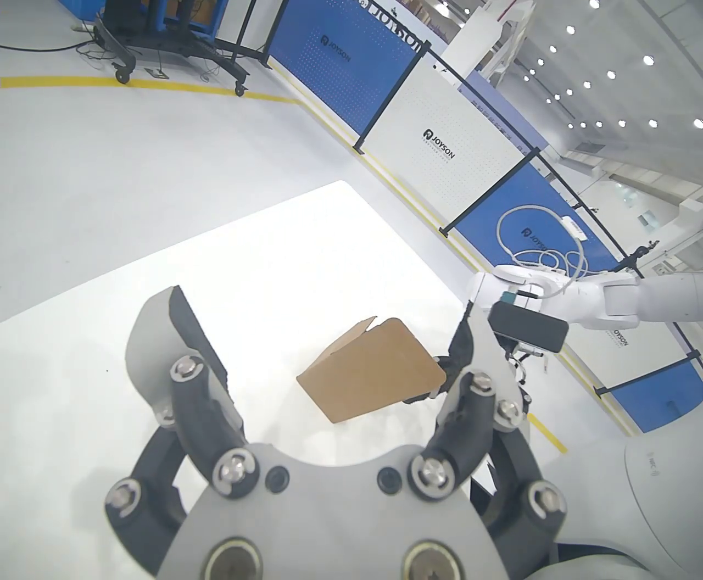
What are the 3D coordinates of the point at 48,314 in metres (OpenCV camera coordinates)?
(-0.264, 0.018, 0.223)

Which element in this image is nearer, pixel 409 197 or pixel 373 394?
pixel 373 394

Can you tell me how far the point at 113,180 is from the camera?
1044 millimetres

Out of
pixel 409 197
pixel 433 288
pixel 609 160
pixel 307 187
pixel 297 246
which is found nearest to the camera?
pixel 297 246

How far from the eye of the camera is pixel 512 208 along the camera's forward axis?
2687 mm

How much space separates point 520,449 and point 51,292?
3.626 feet

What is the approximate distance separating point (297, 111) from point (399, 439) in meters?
3.217

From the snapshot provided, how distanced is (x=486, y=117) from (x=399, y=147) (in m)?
0.879

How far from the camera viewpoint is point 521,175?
2520 mm

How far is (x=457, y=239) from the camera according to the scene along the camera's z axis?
10.172ft

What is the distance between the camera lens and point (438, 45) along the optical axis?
330.8 cm

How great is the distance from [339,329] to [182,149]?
1.534 metres

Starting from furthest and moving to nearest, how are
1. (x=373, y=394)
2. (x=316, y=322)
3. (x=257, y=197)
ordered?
(x=257, y=197), (x=316, y=322), (x=373, y=394)

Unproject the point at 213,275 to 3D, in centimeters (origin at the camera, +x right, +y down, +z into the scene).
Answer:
(-16.7, -2.6, 35.6)

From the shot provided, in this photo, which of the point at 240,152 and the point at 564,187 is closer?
the point at 240,152

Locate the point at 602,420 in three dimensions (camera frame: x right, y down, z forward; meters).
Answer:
(3.041, 1.436, 2.756)

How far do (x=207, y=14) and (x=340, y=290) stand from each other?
3.143 m

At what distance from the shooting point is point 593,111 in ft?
13.974

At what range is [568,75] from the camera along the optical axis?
4.136m

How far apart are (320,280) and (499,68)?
6.175m

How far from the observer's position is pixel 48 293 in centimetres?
71.4

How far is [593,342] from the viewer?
310.3 cm

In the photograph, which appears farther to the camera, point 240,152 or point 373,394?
point 240,152
